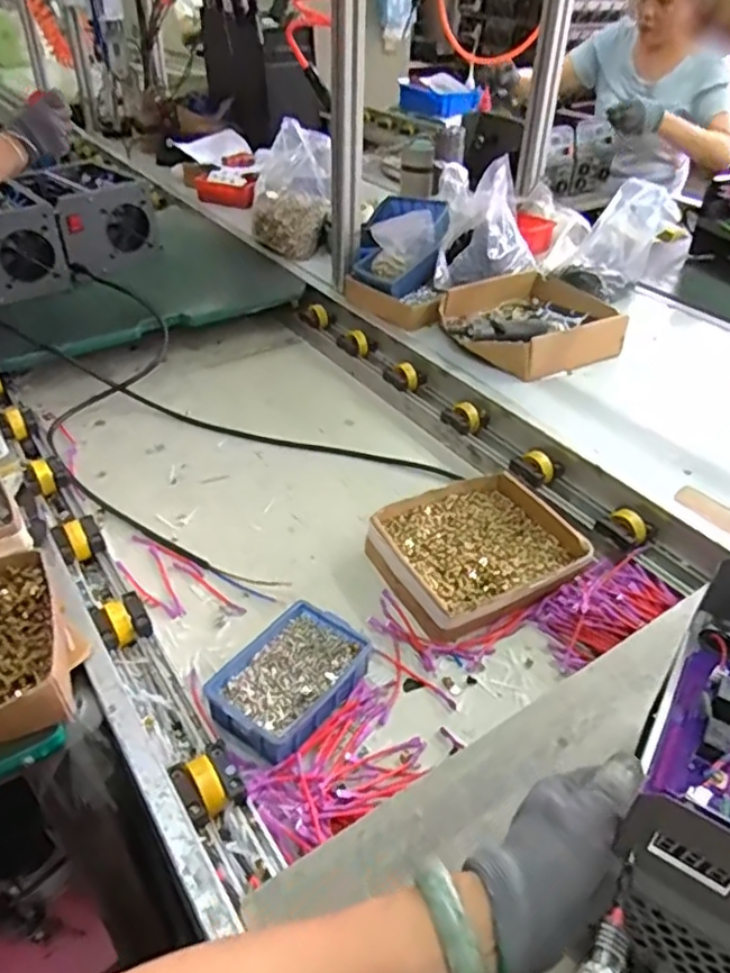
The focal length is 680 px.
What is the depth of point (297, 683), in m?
0.65
